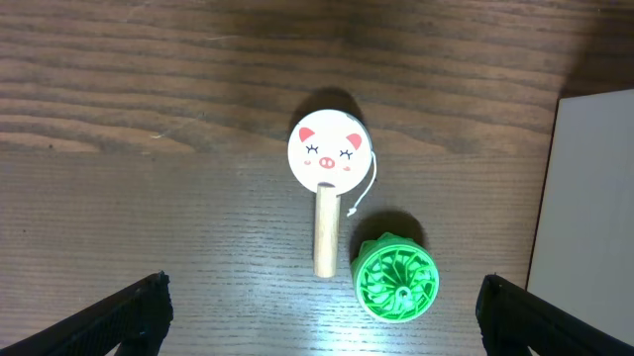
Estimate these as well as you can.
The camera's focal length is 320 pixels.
(1) Sorting the round green ridged toy and the wooden handle by pixel row counted from the top, largest first, which ends up first in the list: the wooden handle or the round green ridged toy?
Solution: the round green ridged toy
(2) After applying np.flipud to the image, which would appear lower, the wooden handle or the round green ridged toy?
Solution: the wooden handle
